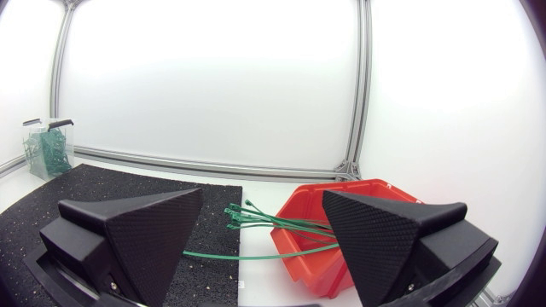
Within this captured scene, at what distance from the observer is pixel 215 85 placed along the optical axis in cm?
58.3

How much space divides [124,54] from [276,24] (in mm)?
561

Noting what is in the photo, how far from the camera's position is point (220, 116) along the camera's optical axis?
60.6 centimetres

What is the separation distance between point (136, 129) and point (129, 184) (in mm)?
253

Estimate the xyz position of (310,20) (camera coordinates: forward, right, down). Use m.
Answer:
(0.552, 0.156, -0.419)

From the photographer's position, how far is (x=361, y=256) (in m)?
0.06

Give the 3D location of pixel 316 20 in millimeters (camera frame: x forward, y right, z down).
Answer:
(553, 175, -423)

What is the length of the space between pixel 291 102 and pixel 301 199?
389 mm

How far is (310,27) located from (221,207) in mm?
608

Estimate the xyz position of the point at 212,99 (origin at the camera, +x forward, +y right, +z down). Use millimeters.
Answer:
(592, -169, -142)

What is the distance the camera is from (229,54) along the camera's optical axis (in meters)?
0.56

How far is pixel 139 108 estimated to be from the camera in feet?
1.89

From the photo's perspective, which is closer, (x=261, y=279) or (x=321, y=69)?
(x=261, y=279)

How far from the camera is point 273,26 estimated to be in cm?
55.1

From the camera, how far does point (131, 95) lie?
56.1 cm

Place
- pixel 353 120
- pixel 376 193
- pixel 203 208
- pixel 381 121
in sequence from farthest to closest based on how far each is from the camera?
pixel 353 120
pixel 381 121
pixel 203 208
pixel 376 193

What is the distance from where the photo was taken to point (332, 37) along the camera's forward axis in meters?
0.57

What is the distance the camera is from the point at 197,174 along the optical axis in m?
0.59

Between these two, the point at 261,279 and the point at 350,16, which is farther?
the point at 350,16

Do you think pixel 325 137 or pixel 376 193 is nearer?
pixel 376 193

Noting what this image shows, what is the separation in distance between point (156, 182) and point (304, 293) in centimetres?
44.5

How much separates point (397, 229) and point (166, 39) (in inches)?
28.46

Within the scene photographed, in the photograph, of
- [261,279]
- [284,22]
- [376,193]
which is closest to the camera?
[261,279]
